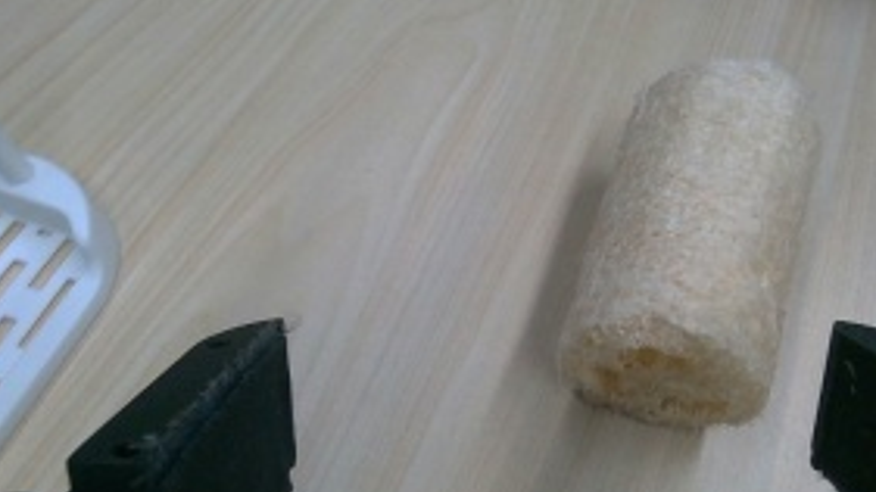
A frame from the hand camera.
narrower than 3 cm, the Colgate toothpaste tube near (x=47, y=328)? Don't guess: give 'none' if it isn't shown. none
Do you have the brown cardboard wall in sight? No
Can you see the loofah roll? Yes
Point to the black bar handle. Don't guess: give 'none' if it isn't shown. none
